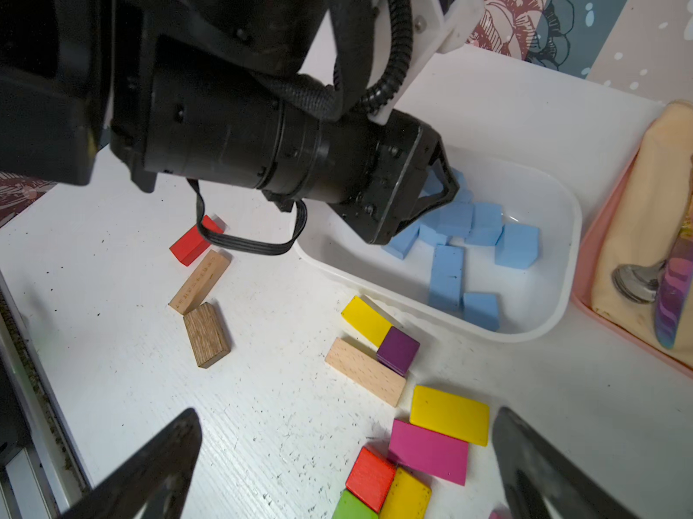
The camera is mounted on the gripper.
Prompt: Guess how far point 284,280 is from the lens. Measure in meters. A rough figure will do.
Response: That's 0.34m.

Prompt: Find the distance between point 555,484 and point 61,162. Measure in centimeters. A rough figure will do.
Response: I get 16cm.

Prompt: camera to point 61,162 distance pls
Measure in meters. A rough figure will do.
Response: 0.09m.

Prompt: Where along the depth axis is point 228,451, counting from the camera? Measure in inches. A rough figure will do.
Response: Depth: 11in.

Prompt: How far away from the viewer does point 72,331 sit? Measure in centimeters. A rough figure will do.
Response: Roughly 36cm.

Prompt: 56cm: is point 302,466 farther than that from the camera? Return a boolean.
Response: False

